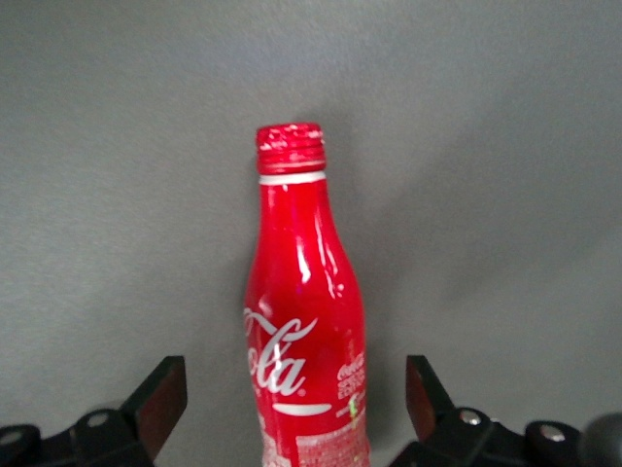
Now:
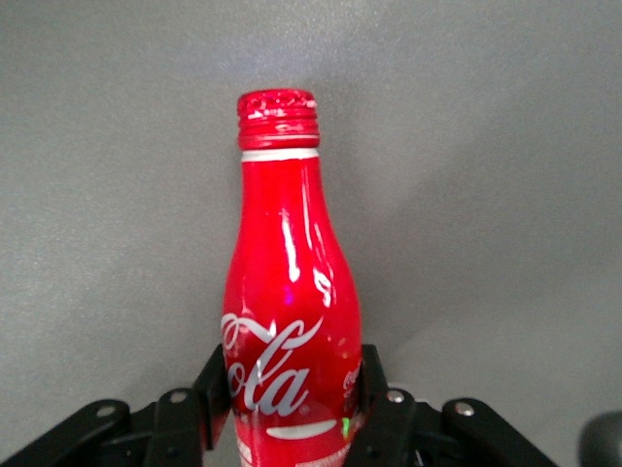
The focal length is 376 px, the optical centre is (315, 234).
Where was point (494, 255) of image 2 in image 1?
[488, 245]
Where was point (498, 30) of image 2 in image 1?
[491, 32]
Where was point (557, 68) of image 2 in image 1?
[549, 67]
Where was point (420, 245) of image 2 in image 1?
[418, 238]
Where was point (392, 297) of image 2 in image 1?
[392, 286]
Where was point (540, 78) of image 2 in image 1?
[533, 77]
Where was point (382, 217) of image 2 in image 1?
[382, 212]
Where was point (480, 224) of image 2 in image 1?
[475, 217]
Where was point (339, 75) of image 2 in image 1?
[340, 80]
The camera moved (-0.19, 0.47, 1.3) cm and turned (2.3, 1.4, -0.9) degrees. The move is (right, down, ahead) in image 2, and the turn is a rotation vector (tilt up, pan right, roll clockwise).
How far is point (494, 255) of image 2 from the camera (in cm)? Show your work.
Match in image 1: (488, 245)
Lens distortion: small
Corrected for the turn = (488, 245) rotated by (-2.3, -1.4, 0.9) degrees = (477, 263)
Parallax in x = 477 - 494 = -17 px
Pixels from centre = 477 - 315 = 162 px
Depth = (focal length * move right - pixels from centre * move ahead) / parallax = (376 * (-0.19) - 162 * 1.3) / (-17) = (-71.44 - 210.6) / (-17) = -282.04 / (-17) = 16.6 cm
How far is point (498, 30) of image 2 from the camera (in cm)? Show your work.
Match in image 1: (491, 32)
Lens distortion: small
Corrected for the turn = (491, 32) rotated by (-2.3, -1.4, 0.9) degrees = (479, 56)
Parallax in y = 56 - 30 = 26 px
Pixels from centre = 56 - 234 = -178 px
Depth = (focal length * move down - pixels from centre * move ahead) / parallax = (376 * 0.47 - (-178) * 1.3) / 26 = (176.72 - (-231.4)) / 26 = 408.12 / 26 = 15.7 cm
